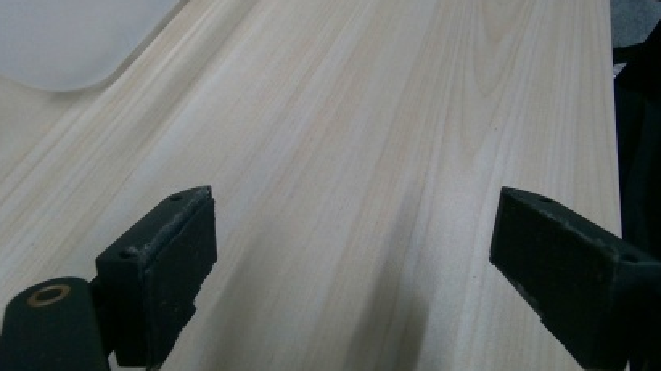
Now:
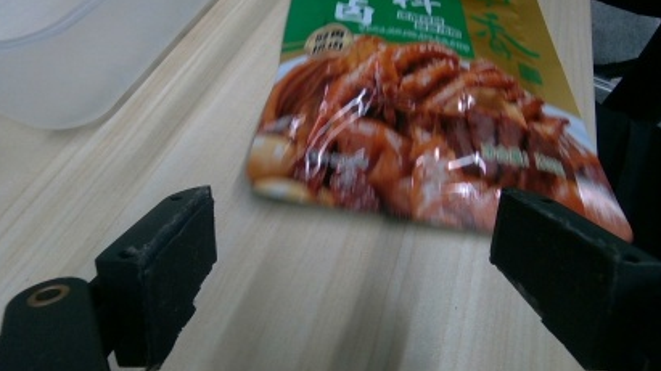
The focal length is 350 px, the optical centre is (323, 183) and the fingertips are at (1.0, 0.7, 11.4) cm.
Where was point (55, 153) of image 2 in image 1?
[58, 116]
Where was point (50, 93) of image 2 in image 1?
[52, 49]
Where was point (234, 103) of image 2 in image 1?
[242, 69]
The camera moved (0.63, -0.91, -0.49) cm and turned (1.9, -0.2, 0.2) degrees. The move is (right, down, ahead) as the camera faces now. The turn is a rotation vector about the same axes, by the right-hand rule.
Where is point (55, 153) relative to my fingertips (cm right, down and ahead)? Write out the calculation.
Match in image 1: (58, 116)
Lens distortion: small
Corrected for the turn = (58, 116) rotated by (-1.9, 0.2, -0.2) degrees = (61, 129)
Parallax in y = 129 − 153 = -24 px
Pixels from centre = 129 − 183 = -54 px
Depth = (focal length × move down − pixels from centre × move ahead) ÷ parallax = (350 × (-0.91) − (-54) × (-0.49)) ÷ (-24) = (-318.5 − 26.46) ÷ (-24) = -344.96 ÷ (-24) = 14.4 cm
Right of the camera ≈ -11.2 cm
Down from the camera ≈ -1.2 cm
From the fingertips = (right, down, depth) − fingertips = (-11.2, -1.2, 14.4) − (1.0, 0.7, 11.4) = (-12.2, -1.9, 3.0) cm
Would closing now pinch that exact spot? no
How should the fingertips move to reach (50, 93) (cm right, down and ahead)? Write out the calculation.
Match in image 1: (52, 49)
Lens distortion: small
Corrected for the turn = (52, 49) rotated by (-1.9, 0.2, -0.2) degrees = (57, 63)
Parallax in y = 63 − 93 = -30 px
Pixels from centre = 63 − 183 = -120 px
Depth = (focal length × move down − pixels from centre × move ahead) ÷ parallax = (350 × (-0.91) − (-120) × (-0.49)) ÷ (-30) = (-318.5 − 58.8) ÷ (-30) = -377.3 ÷ (-30) = 12.6 cm
Right of the camera = (x − centre x) × depth ÷ focal length = (50 − 323) × 12.6 ÷ 350 = -9.8 cm
Down from the camera = (y − centre y) × depth ÷ focal length = (93 − 183) × 12.6 ÷ 350 = -3.2 cm
From the fingertips = (right, down, depth) − fingertips = (-9.8, -3.2, 12.6) − (1.0, 0.7, 11.4) = (-10.8, -3.9, 1.2) cm
Would closing now pinch that exact spot? no
